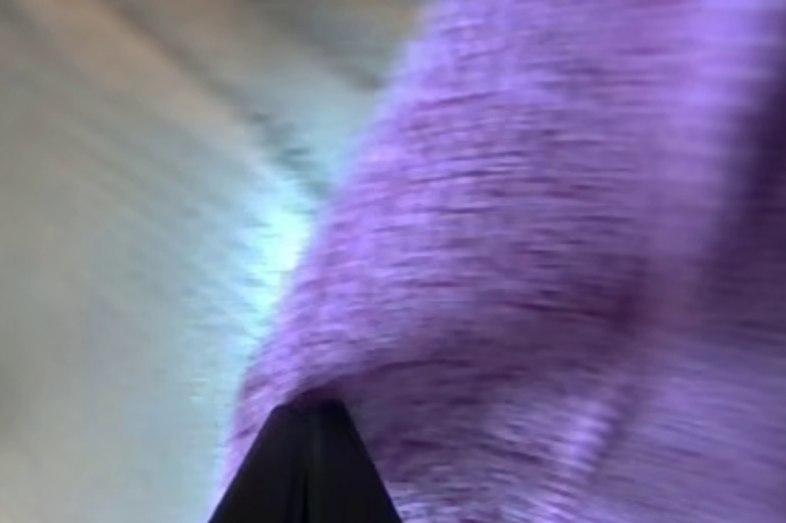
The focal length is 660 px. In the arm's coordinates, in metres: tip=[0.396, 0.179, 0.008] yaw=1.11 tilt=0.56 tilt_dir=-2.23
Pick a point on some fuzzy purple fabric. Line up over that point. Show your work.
Fuzzy purple fabric: at (624, 302)
Spot straight below the gripper: (350, 400)
Offset right in the image ~ 0.036 m
Offset up in the image ~ 0.026 m
Image right, in the arm's axes = (cos(yaw), sin(yaw)) = (cos(1.11), sin(1.11)) = (0.445, 0.896)
Image up, in the arm's axes = (-sin(yaw), cos(yaw)) = (-0.896, 0.445)
Move = offset right * image right + offset up * image up = 0.036 * (0.445, 0.896) + 0.026 * (-0.896, 0.445) = (-0.007, 0.044) m
New position = tip + move = (0.396, 0.179) + (-0.007, 0.044) = (0.389, 0.223) m
Distance to move = sqrt((-0.007)**2 + 0.044**2) = 0.045 m
Already lined up (within 0.02 m)? 0.045 >= 0.02, so no
